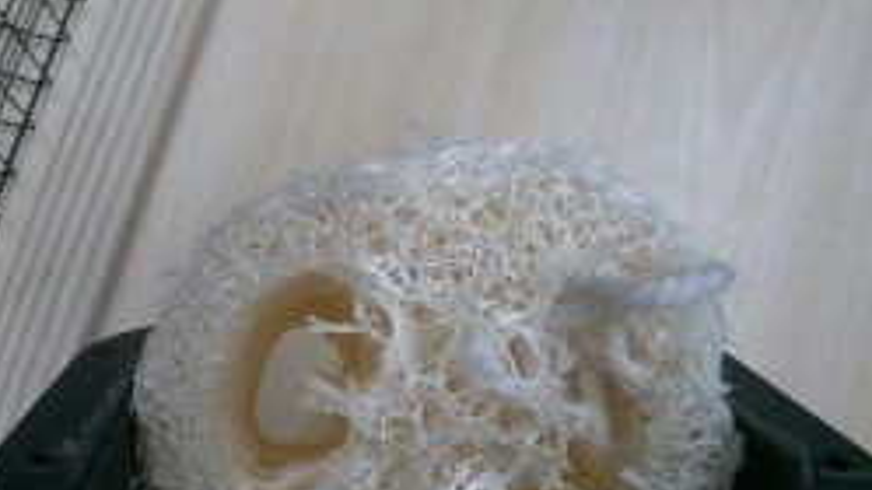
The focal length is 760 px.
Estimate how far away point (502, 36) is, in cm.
21.4
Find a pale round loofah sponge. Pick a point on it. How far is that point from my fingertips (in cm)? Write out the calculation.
Where the fingertips would meet: pixel (394, 383), depth ≈ 11.4 cm
Pale round loofah sponge: pixel (439, 442), depth ≈ 7.2 cm
Forward = object depth − fingertip depth = 7.2 − 11.4 = -4.2 cm
Right of the fingertips ≈ 0.1 cm
Down from the fingertips ≈ 0.3 cm
Distance = √(forward² + right² + down²) = √((-4.2)² + 0.1² + 0.3²) = 4.2 cm
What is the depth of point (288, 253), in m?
0.075
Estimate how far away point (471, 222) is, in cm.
7.3
